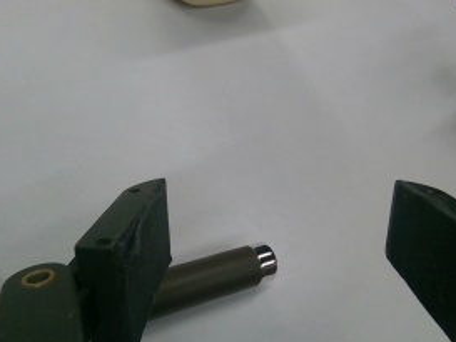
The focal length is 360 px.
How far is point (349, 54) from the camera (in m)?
0.31
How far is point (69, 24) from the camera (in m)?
0.20
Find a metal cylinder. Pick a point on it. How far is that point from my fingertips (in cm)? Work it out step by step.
Where the fingertips would meet: pixel (274, 206), depth ≈ 11.2 cm
Metal cylinder: pixel (222, 271), depth ≈ 15.6 cm
Ahead = object depth - fingertip depth = 15.6 - 11.2 = 4.4 cm
Right of the fingertips ≈ -1.8 cm
Down from the fingertips ≈ 2.8 cm
Straight-line distance = √(ahead² + right² + down²) = √(4.4² + (-1.8)² + 2.8²) = 5.5 cm
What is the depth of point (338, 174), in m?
0.24
